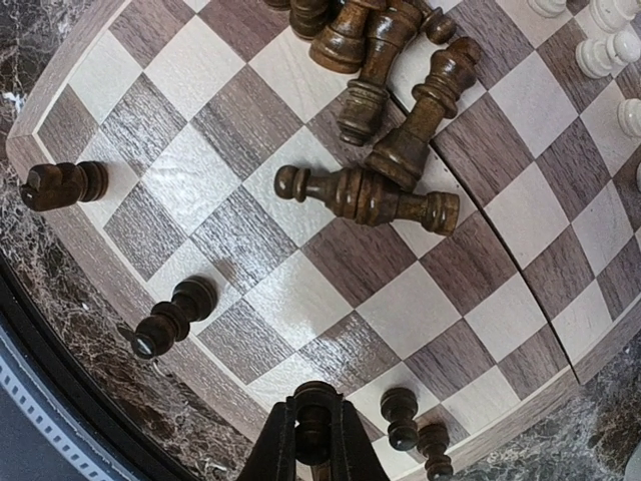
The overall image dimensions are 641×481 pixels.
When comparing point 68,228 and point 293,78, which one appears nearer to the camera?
point 293,78

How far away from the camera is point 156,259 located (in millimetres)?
128

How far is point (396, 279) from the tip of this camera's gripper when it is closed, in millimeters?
56

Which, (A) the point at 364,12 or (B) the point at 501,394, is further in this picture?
(B) the point at 501,394

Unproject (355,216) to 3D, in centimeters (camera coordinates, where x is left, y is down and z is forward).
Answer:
(-1.3, -0.7, 10.4)

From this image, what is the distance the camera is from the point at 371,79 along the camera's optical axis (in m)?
0.095

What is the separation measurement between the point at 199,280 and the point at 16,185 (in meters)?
0.149

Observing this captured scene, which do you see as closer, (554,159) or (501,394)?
(554,159)

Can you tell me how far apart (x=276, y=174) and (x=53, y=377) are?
22.8 centimetres

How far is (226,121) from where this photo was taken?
0.113 m

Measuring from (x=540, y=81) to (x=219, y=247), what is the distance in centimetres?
13.6

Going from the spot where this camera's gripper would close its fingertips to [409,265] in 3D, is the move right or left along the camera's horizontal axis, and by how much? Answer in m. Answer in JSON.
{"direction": "right", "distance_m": 0.035}

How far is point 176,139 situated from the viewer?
116 millimetres

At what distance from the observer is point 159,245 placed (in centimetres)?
12.7

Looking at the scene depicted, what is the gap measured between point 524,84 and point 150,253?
158 mm

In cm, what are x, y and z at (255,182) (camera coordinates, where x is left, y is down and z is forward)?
(1.9, -2.0, 11.8)

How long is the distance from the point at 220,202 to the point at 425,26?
3.65 inches

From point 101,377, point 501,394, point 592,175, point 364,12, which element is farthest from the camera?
point 101,377

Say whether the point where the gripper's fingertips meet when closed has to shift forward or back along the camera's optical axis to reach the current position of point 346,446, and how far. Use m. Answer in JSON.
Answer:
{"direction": "back", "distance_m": 0.030}

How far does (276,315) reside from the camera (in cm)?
12.9

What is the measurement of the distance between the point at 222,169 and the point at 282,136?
0.080 feet

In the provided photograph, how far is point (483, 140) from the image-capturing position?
106 mm

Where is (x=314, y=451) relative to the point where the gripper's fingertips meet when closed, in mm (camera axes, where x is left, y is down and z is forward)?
(0, -4, -25)

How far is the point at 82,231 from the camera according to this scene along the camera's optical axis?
0.130 meters

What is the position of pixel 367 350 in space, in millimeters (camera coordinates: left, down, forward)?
(-22, 42, 129)

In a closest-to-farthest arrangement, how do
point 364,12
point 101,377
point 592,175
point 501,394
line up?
point 364,12 → point 592,175 → point 501,394 → point 101,377

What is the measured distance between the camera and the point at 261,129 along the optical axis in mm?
113
